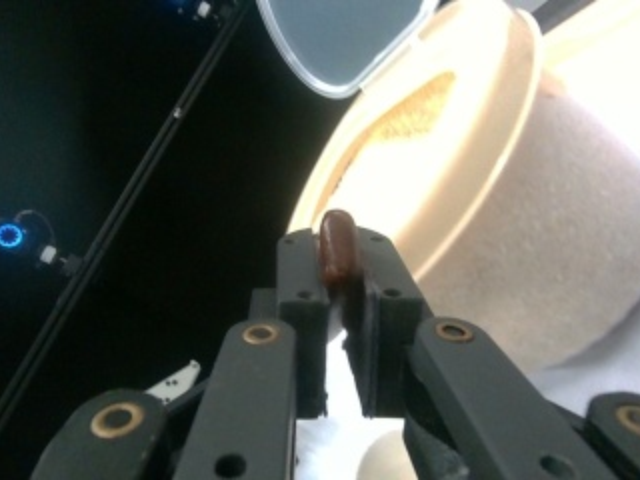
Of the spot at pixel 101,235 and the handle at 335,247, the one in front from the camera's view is the handle at 335,247.
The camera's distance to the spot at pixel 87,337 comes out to 106.6 cm.
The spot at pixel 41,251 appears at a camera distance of 104.1 cm.
